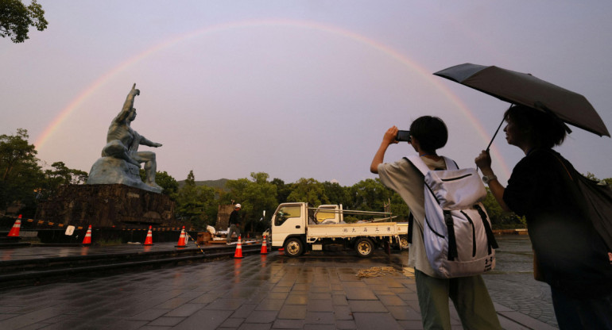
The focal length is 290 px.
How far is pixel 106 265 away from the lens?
6.70 metres

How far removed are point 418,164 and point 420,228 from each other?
1.32 ft

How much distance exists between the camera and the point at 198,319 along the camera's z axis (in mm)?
3420

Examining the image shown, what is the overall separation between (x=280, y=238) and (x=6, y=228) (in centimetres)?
2412

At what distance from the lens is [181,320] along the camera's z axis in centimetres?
338

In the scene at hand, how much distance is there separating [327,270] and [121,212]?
14.0m

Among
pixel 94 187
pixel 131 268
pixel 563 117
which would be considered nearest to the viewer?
pixel 563 117

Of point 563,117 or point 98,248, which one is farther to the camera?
point 98,248

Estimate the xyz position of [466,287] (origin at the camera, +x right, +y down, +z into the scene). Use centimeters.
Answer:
(96, 74, 172)

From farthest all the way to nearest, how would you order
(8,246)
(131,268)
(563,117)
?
(8,246), (131,268), (563,117)

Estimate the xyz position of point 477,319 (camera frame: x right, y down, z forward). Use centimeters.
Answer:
(100, 91, 168)

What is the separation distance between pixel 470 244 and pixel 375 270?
6.40 metres

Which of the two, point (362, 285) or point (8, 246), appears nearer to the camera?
point (362, 285)

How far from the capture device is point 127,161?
64.4ft

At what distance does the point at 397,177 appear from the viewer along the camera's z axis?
1.87 metres

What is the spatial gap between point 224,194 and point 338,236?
1719 inches

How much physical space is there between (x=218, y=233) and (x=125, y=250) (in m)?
7.62

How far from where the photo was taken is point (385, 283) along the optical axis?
590 centimetres

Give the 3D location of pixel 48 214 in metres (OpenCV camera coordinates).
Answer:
(-13.83, 2.67, 15.39)

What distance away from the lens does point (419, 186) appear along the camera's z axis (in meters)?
1.82

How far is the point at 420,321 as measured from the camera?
3.41 meters

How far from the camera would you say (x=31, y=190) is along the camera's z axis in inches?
1535

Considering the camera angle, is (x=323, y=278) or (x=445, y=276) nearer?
(x=445, y=276)
